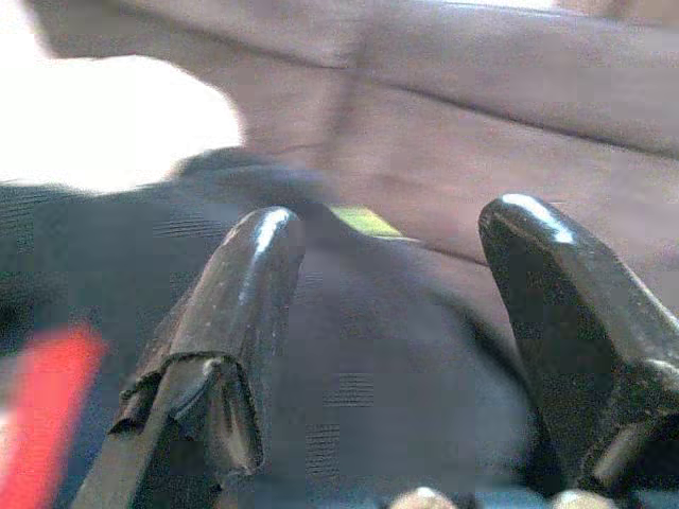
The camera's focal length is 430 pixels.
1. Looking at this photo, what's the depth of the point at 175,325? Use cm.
Approximately 6.4 cm.
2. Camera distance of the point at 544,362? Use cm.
Approximately 7.4 cm.
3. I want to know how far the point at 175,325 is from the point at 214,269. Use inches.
Approximately 0.4 in.
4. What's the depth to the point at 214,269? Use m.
Approximately 0.071 m.
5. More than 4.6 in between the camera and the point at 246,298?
No.
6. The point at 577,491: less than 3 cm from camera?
No.
